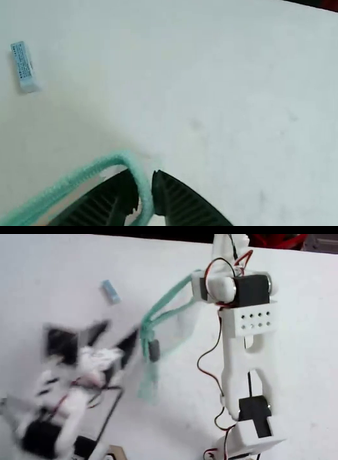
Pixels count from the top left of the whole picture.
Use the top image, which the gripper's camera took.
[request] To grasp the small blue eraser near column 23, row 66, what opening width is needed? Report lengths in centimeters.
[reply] about 1.9 cm
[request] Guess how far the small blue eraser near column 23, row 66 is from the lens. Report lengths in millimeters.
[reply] about 337 mm
